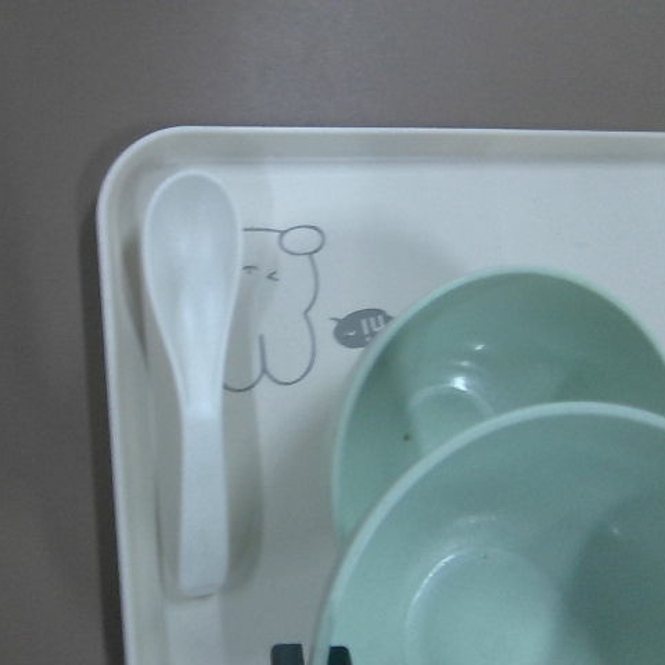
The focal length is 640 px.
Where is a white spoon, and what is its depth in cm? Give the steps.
Position in the image: (191, 252)
Opposite edges: (191, 172), (191, 595)
Span in the image = 595 - 172 = 423 px
Actual span: about 14.6 cm
Depth = focal length * actual span / span in the image = 640 * 14.6 / 423 = 22.1 cm
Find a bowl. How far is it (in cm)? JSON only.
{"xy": [543, 541], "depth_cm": 21.2}
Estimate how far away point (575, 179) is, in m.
0.303
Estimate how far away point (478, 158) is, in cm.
28.8
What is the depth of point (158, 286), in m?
0.227
